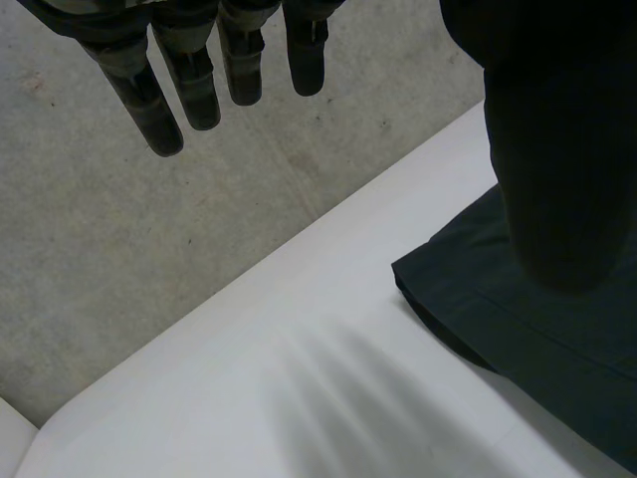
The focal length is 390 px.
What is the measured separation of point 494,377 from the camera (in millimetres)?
246

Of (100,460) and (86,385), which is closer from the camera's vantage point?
(100,460)

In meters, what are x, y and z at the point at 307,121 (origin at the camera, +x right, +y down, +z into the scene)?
(-0.022, -0.215, 0.696)

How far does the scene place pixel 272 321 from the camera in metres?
0.48

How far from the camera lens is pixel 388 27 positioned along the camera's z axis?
723 millimetres

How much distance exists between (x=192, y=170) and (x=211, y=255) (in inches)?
5.73

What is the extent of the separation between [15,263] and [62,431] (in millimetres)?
252

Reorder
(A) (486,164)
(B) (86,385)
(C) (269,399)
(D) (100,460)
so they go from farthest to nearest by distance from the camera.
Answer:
(B) (86,385) → (A) (486,164) → (D) (100,460) → (C) (269,399)

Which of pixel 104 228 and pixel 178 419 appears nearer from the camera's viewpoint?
pixel 178 419

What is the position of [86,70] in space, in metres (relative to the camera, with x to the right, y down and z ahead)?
(-0.340, -0.251, 0.565)

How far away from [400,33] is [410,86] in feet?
0.32

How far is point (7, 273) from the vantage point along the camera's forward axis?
0.57 metres

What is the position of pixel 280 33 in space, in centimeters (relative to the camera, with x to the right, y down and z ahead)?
(-6.6, -35.3, 65.6)

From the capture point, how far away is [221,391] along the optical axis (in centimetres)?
40.5

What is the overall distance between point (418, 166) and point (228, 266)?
0.37m

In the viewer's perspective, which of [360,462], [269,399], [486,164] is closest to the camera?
[360,462]

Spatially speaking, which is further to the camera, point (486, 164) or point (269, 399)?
point (486, 164)

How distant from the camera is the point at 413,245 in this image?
44.0cm

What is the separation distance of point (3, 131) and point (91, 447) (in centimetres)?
44.1

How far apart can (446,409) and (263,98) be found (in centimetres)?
57.4

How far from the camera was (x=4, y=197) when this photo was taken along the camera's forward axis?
554 mm

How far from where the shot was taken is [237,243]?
2.246 feet

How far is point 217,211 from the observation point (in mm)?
665
